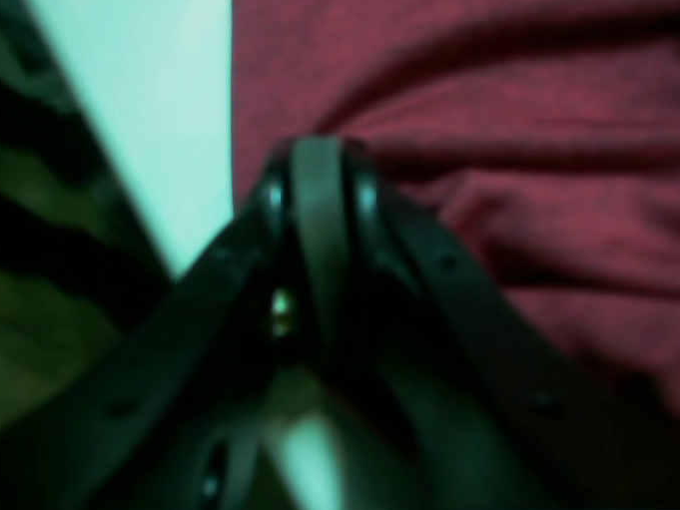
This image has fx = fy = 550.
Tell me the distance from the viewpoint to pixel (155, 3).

16.4 cm

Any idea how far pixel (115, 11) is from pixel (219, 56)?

4.3 cm

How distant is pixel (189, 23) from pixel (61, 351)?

92.3 cm

